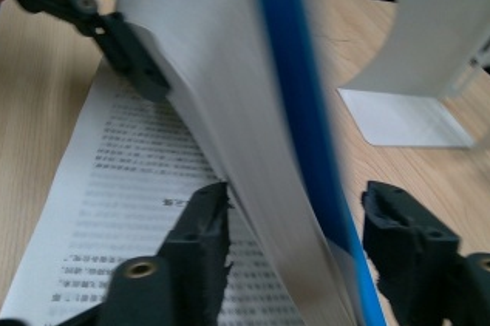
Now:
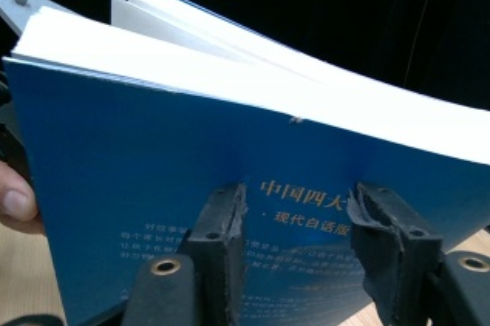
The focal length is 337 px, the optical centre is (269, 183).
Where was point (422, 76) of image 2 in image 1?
out of view
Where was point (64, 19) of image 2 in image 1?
moved
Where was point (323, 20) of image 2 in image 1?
out of view
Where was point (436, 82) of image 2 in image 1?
out of view
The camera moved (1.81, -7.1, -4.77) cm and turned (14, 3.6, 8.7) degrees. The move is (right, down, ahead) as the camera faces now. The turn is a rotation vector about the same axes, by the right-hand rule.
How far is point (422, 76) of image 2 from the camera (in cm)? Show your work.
Match in image 1: out of view, so can't triangulate
Depth ≈ 123.6 cm
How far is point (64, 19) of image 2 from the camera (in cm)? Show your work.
Match in image 1: it moved, so can't triangulate
Depth ≈ 9.6 cm
